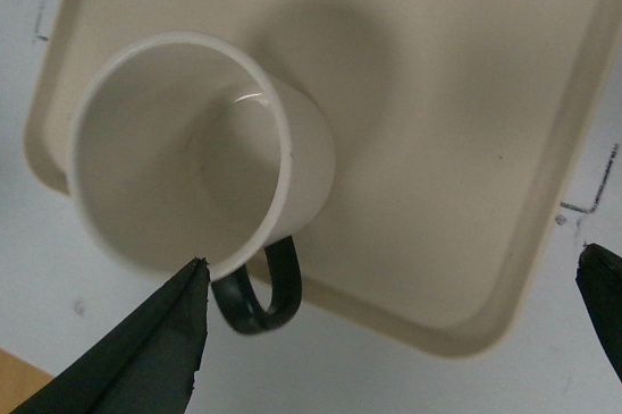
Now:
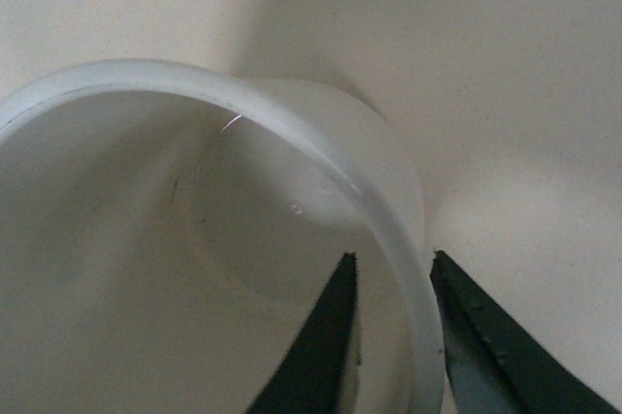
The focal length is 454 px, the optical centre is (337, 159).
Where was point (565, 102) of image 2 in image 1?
[433, 107]
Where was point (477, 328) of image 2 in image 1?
on the gripper
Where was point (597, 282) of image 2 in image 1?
[450, 222]
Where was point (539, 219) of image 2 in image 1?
[416, 178]
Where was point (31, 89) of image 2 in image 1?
[155, 40]
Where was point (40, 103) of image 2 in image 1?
[158, 46]
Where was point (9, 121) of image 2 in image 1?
[144, 52]
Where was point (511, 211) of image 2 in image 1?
[399, 172]
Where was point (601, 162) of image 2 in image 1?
[453, 145]
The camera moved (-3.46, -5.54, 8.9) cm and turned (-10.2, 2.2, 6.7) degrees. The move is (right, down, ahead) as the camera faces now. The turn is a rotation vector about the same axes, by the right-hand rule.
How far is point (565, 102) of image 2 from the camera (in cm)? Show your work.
Match in image 1: (433, 107)
Lens distortion: small
Corrected for the turn = (433, 107) rotated by (10.2, -2.2, -6.7) degrees = (407, 13)
Shift in x = 407 - 565 = -158 px
Pixels from centre = 407 - 337 = 70 px
Depth = (focal length × move right - pixels from centre × move ahead) / shift = (454 × (-3.46) - 70 × 8.9) / (-158) = (-1570.84 - 623) / (-158) = -2193.84 / (-158) = 13.9 cm
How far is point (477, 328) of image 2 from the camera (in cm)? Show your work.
Match in image 1: it moves with the camera, so can't triangulate
Estimated depth ≈ 7.3 cm
